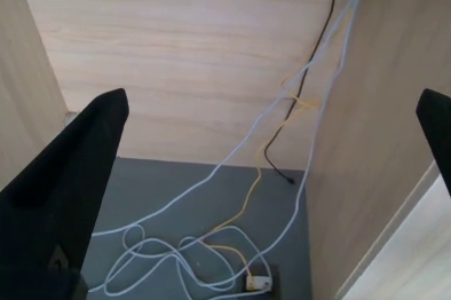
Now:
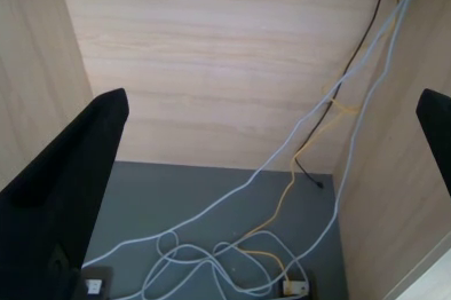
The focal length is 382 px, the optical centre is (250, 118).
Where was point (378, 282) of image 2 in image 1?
[334, 277]
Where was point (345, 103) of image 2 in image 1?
[304, 98]
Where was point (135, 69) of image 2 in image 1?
[99, 62]
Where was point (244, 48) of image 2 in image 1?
[204, 42]
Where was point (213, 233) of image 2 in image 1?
[180, 227]
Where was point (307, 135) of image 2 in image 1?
[275, 131]
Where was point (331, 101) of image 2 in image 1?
[296, 96]
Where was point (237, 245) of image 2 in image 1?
[203, 240]
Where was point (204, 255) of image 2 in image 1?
[169, 250]
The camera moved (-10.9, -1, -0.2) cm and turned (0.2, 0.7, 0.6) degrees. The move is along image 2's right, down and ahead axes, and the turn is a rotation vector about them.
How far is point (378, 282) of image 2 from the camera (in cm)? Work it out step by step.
Same point in image 1: (334, 277)
Lens distortion: small
Without the rotation = (334, 277) rotated by (-0.2, -0.7, -0.6) degrees = (331, 277)
Parallax in x = 331 − 378 = -47 px
Pixels from centre = 331 − 250 = 81 px
Depth = (focal length × move right − pixels from centre × move ahead) ÷ parallax = (382 × (-10.9) − 81 × (-0.2)) ÷ (-47) = (-4163.8 − (-16.2)) ÷ (-47) = -4147.6 ÷ (-47) = 88.2 cm
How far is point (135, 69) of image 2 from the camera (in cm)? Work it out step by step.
Same point in image 1: (99, 62)
Lens distortion: small
Without the rotation = (99, 62) rotated by (-0.2, -0.7, -0.6) degrees = (93, 65)
Parallax in x = 93 − 135 = -42 px
Pixels from centre = 93 − 250 = -157 px
Depth = (focal length × move right − pixels from centre × move ahead) ÷ parallax = (382 × (-10.9) − (-157) × (-0.2)) ÷ (-42) = (-4163.8 − 31.4) ÷ (-42) = -4195.2 ÷ (-42) = 99.9 cm
